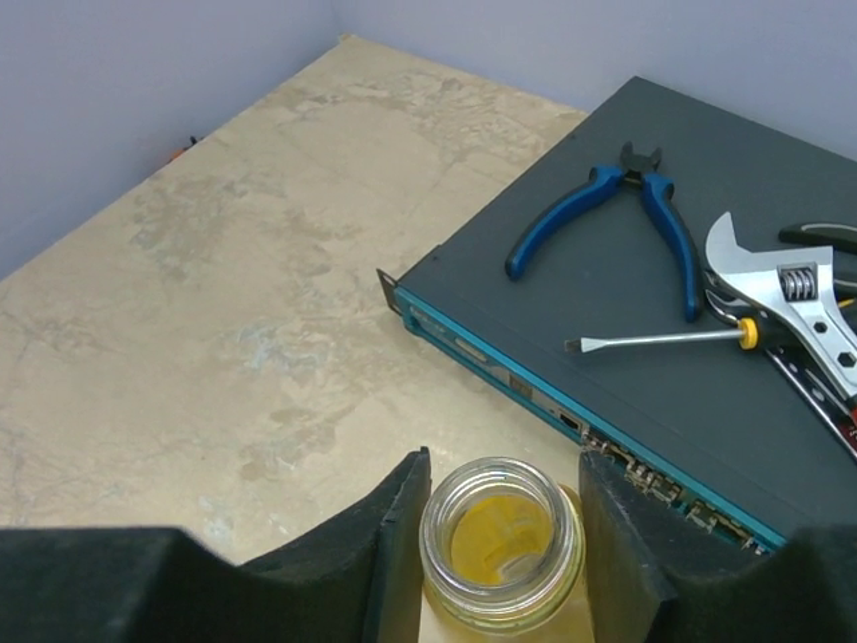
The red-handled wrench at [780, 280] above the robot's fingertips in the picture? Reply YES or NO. YES
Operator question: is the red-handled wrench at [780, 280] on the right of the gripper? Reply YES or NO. YES
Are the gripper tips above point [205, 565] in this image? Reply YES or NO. YES
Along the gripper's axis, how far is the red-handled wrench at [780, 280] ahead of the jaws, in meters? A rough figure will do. 0.17 m
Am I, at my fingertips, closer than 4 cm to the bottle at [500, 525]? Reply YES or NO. YES
